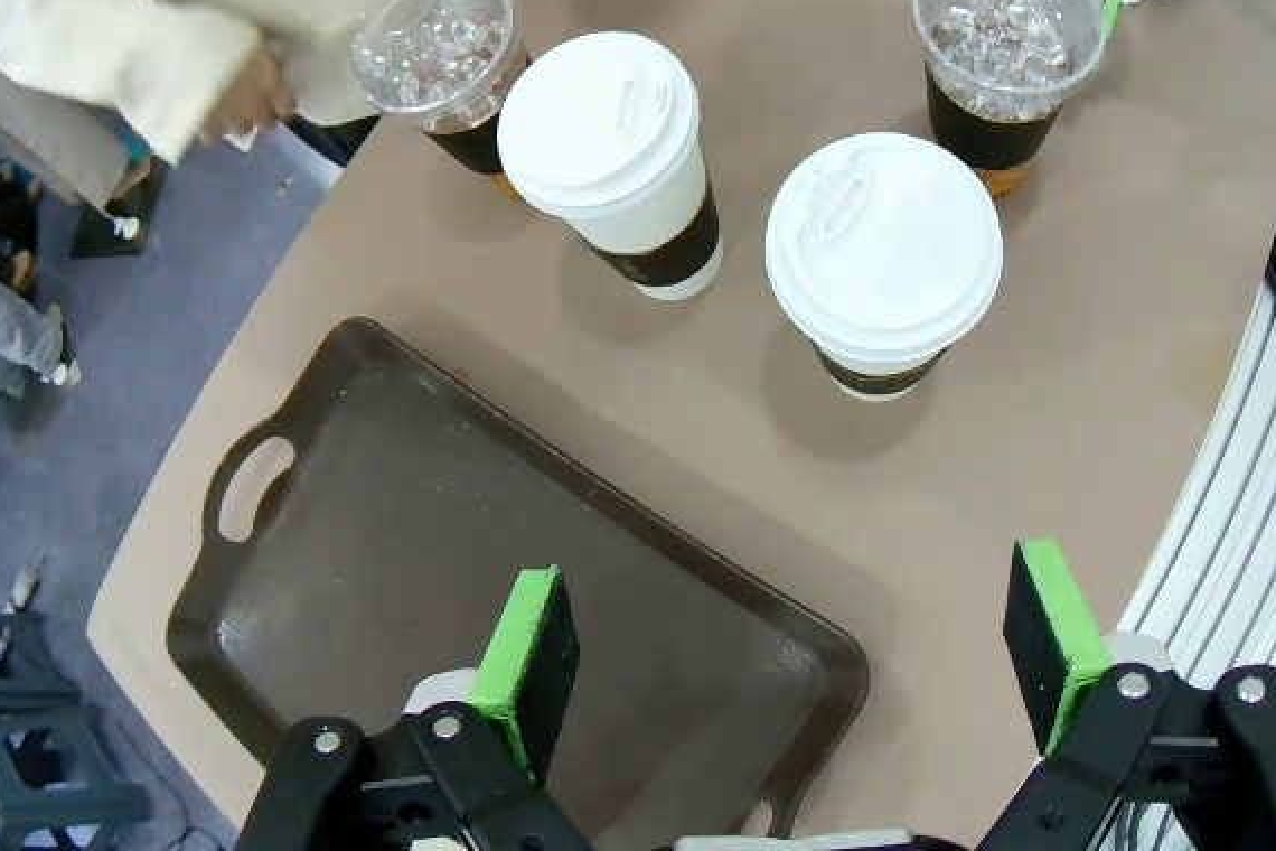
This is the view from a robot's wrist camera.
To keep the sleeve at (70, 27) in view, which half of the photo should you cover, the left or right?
right

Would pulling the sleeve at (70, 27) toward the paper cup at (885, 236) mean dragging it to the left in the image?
no

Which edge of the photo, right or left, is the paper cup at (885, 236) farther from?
left

